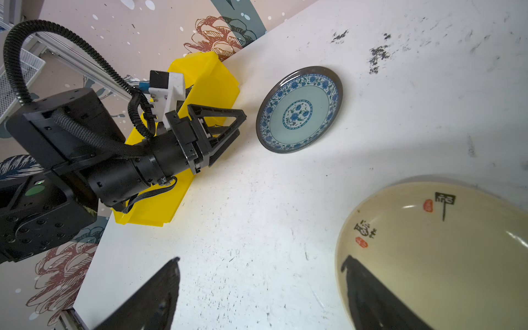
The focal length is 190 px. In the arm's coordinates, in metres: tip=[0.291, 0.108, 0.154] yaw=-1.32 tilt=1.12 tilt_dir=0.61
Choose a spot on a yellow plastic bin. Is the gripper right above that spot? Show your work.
Yellow plastic bin: pixel (215, 91)
Where the gripper would land: (342, 276)
Error right in the image ≈ -0.179 m
Error up in the image ≈ 0.321 m
Image right, in the arm's axes = (cos(yaw), sin(yaw)) = (cos(-1.32), sin(-1.32)) = (0.248, -0.969)
Image up, in the arm's axes = (-sin(yaw), cos(yaw)) = (0.969, 0.248)
Move = error right × image right + error up × image up = -0.179 × (0.248, -0.969) + 0.321 × (0.969, 0.248) = (0.267, 0.253) m
Target = tip + move = (0.291, 0.108) + (0.267, 0.253) = (0.558, 0.361) m
Distance to move = √(0.267² + 0.253²) = 0.368 m
Lined up (within 0.02 m)? 0.368 ≥ 0.02, so no
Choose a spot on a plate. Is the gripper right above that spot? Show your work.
Plate: pixel (301, 104)
Where the gripper would land: (342, 276)
Error right in the image ≈ -0.015 m
Error up in the image ≈ 0.234 m
Image right, in the arm's axes = (cos(yaw), sin(yaw)) = (cos(-1.32), sin(-1.32)) = (0.248, -0.969)
Image up, in the arm's axes = (-sin(yaw), cos(yaw)) = (0.969, 0.248)
Move = error right × image right + error up × image up = -0.015 × (0.248, -0.969) + 0.234 × (0.969, 0.248) = (0.223, 0.073) m
Target = tip + move = (0.291, 0.108) + (0.223, 0.073) = (0.514, 0.181) m
Distance to move = √(0.223² + 0.073²) = 0.235 m
Lined up (within 0.02 m)? 0.235 ≥ 0.02, so no
